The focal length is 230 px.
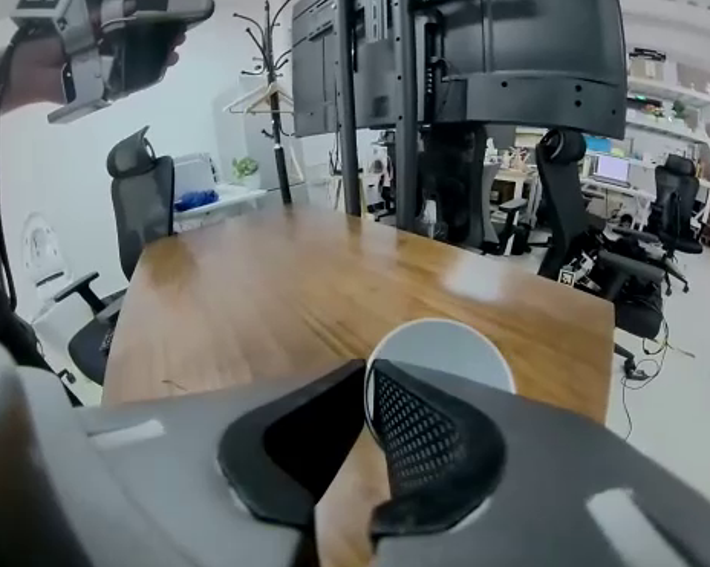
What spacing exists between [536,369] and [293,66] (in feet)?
4.067

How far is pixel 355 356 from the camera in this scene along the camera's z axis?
0.231 m

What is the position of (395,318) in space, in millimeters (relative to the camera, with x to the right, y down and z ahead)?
(48, 42, 271)

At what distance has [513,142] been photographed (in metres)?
1.732

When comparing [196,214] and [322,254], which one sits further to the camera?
[196,214]

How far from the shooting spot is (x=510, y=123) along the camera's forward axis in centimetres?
32.8

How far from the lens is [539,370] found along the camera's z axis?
0.179 metres

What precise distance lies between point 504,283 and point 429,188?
2.765 feet

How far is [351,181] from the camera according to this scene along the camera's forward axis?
60.4cm

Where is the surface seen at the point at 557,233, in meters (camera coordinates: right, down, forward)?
(0.767, -0.170, 0.671)

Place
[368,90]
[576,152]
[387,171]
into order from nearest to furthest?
[368,90]
[576,152]
[387,171]

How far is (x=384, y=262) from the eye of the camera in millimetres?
390

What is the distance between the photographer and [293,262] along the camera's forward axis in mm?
421

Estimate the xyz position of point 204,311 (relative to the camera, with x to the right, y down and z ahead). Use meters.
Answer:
(-0.219, 0.045, 0.310)

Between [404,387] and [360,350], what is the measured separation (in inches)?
5.99

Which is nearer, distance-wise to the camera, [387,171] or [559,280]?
[559,280]

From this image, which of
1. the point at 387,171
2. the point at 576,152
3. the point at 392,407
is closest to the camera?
the point at 392,407

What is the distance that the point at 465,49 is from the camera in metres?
0.313

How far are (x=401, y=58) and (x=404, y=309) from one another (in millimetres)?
492

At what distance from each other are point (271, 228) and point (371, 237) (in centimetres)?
29.5

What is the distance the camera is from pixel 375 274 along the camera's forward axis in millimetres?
359

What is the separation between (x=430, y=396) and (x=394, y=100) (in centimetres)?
65.1

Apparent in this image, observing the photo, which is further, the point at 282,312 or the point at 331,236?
the point at 331,236
